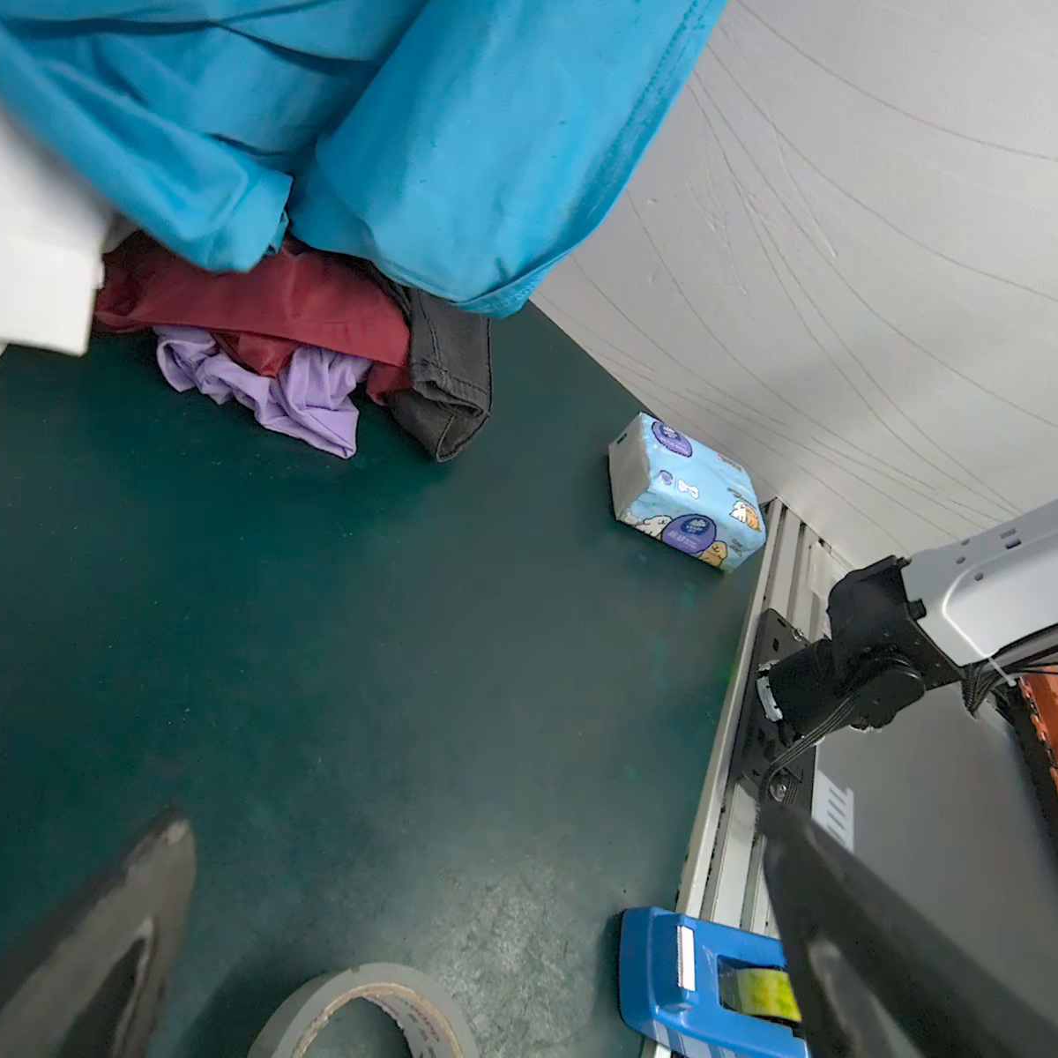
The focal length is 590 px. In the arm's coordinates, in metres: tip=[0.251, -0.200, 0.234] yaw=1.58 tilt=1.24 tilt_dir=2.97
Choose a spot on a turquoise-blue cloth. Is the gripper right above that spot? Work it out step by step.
Turquoise-blue cloth: pixel (443, 130)
Spot straight below the gripper: (219, 1001)
Gap right in the picture ≈ -0.018 m (measured parallel to the ground, though from here the point appears right of the landing spot)
Gap up in the picture ≈ 0.262 m
Picture right, in the arm's axes = (cos(yaw), sin(yaw)) = (cos(1.58), sin(1.58)) = (-0.009, 1.000)
Picture up, in the arm's axes = (-sin(yaw), cos(yaw)) = (-1.000, -0.009)
Move = gap right × picture right + gap up × picture up = -0.018 × (-0.009, 1.000) + 0.262 × (-1.000, -0.009) = (-0.262, -0.020) m
New position = tip + move = (0.251, -0.200) + (-0.262, -0.020) = (-0.011, -0.220) m
Distance to move = √((-0.262)² + (-0.020)²) = 0.263 m
Lined up (within 0.02 m)? 0.263 ≥ 0.02, so no
